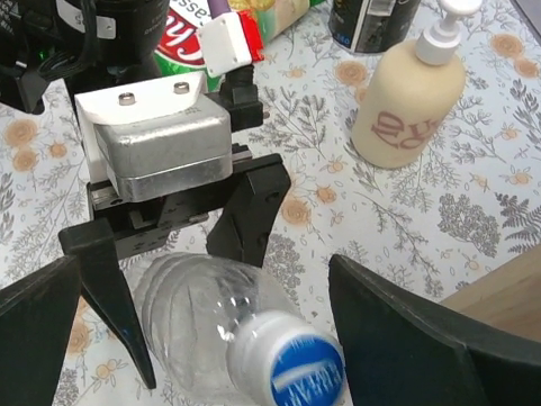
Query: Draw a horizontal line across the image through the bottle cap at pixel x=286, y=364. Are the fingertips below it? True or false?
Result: False.
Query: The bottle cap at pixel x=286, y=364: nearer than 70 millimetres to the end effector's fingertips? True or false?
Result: True.
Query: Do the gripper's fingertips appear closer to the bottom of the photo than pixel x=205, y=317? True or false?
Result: False.
